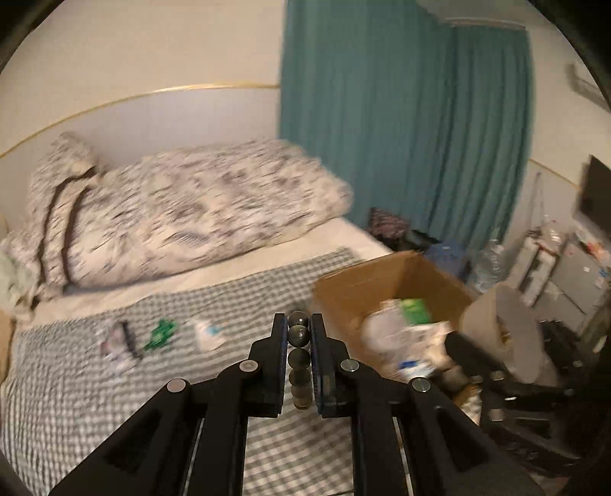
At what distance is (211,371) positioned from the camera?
364 mm

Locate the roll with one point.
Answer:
(500, 327)

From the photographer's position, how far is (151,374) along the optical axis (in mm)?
333

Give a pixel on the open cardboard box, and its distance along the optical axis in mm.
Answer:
[363,282], 410 mm

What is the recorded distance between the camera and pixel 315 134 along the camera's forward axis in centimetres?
134.5

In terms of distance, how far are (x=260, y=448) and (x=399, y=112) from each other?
208.8 cm

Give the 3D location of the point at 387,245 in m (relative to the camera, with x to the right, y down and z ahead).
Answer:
(0.745, -0.129, 1.842)

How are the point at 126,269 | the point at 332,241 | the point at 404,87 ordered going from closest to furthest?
the point at 126,269 < the point at 332,241 < the point at 404,87

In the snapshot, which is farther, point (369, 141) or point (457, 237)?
point (457, 237)

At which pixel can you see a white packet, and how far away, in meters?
[208, 336], 0.382 meters

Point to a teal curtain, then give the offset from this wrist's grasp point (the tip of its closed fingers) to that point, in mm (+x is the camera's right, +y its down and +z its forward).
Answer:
(401, 114), offset (841, -1219, 1357)

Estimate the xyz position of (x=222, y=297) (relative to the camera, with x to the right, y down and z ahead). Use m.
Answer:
(-0.169, 0.082, 0.516)

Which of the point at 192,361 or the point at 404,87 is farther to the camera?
the point at 404,87

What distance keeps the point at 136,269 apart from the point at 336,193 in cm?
70.9

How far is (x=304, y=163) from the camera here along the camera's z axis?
2.764 ft

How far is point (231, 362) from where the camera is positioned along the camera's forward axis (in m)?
0.383

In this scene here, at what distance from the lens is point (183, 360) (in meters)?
0.373

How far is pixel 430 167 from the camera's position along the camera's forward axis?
6.173ft

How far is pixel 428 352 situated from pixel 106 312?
0.706m

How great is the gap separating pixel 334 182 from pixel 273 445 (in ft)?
2.845

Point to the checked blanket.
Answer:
(114,400)

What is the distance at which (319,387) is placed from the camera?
0.071 meters

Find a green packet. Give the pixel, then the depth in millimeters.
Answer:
(414,310), 368 millimeters
